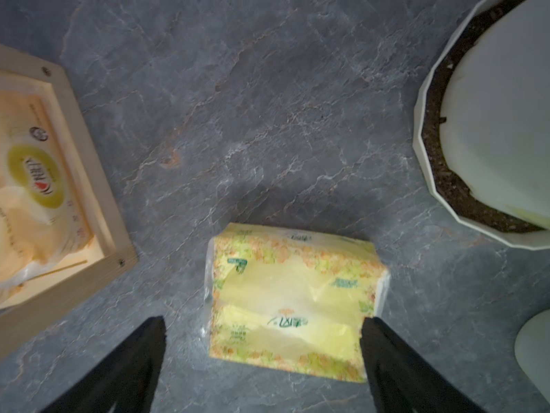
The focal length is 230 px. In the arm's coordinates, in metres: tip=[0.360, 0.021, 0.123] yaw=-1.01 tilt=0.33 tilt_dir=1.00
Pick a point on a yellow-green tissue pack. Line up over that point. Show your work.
Yellow-green tissue pack: at (297, 286)
Going straight down, the gripper lands at: (281, 263)
Gap right in the picture ≈ 0.012 m
Gap up in the picture ≈ -0.016 m
Picture right, in the arm's axes = (cos(yaw), sin(yaw)) = (cos(-1.01), sin(-1.01)) = (0.532, -0.847)
Picture up, in the arm's axes = (-sin(yaw), cos(yaw)) = (0.847, 0.532)
Move = gap right × picture right + gap up × picture up = 0.012 × (0.532, -0.847) + (-0.016) × (0.847, 0.532) = (-0.007, -0.019) m
New position = tip + move = (0.360, 0.021) + (-0.007, -0.019) = (0.353, 0.002) m
Length of the move = √((-0.007)² + (-0.019)²) = 0.02025 m
Lined up to begin with (within 0.02 m)? 0.02025 ≥ 0.02, so no
